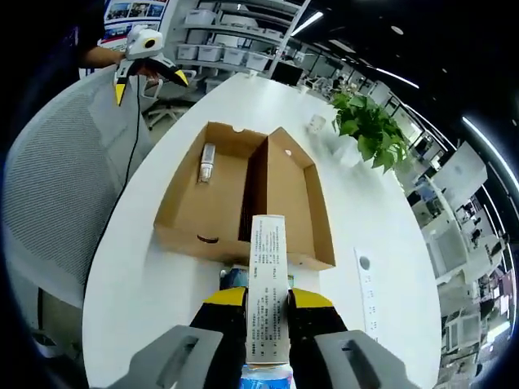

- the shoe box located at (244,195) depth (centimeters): 37.8
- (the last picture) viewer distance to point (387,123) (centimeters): 43.7
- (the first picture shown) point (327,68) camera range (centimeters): 487.2
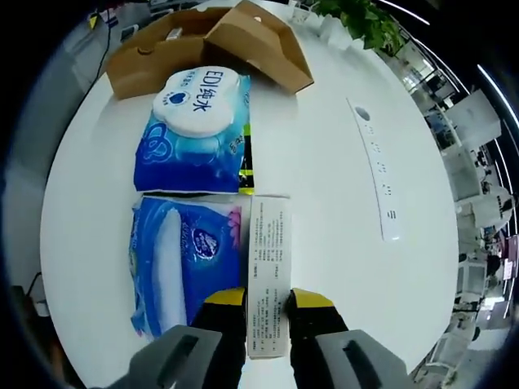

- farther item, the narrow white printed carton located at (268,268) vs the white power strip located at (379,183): white power strip
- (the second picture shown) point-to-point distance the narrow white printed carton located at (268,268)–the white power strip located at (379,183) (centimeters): 23.8
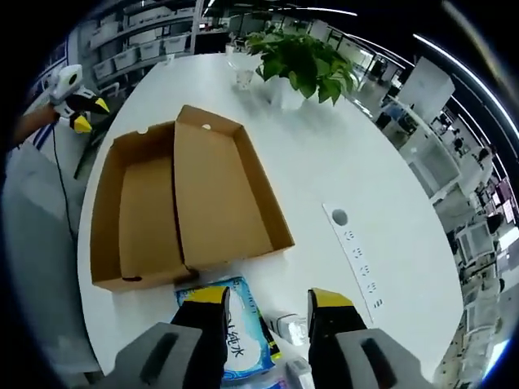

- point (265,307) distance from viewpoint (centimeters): 22.7
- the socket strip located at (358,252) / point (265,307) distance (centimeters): 22.3
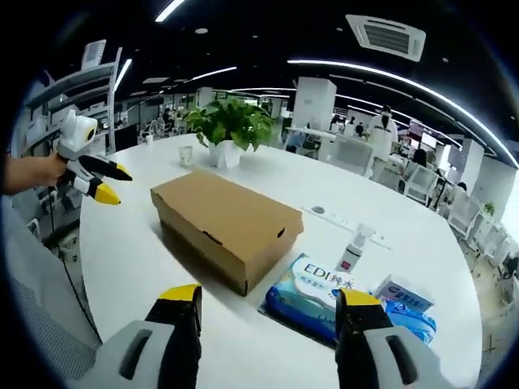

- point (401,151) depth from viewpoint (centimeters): 350.8
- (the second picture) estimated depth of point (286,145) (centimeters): 21.0
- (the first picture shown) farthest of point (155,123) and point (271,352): point (155,123)
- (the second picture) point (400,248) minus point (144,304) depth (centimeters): 13.7
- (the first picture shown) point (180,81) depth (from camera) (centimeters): 30.4
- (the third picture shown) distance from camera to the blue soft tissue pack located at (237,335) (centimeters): 14.7
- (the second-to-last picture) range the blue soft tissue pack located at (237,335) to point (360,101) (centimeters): 492.6
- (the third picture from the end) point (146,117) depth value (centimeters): 18.2
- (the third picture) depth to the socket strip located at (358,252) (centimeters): 30.5
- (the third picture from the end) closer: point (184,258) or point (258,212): point (184,258)
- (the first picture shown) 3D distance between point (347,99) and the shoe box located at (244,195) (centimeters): 55.1
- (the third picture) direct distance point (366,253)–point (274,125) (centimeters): 42.4
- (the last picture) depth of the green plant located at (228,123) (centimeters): 61.1
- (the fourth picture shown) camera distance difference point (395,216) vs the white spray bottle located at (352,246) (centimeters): 27.7
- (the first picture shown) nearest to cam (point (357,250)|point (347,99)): point (357,250)
